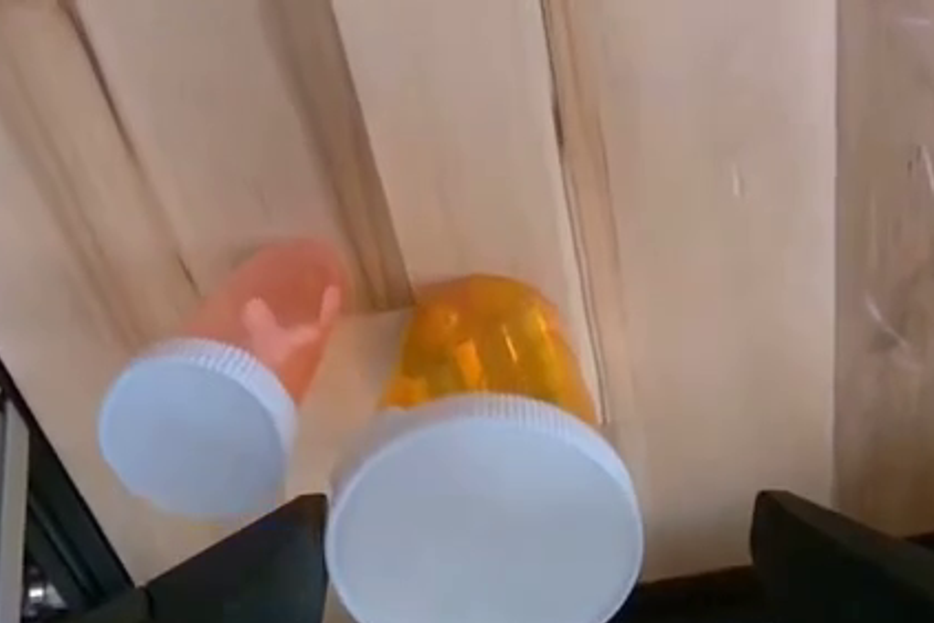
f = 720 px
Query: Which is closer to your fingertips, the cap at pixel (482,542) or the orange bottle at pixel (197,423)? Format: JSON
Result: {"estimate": "cap"}
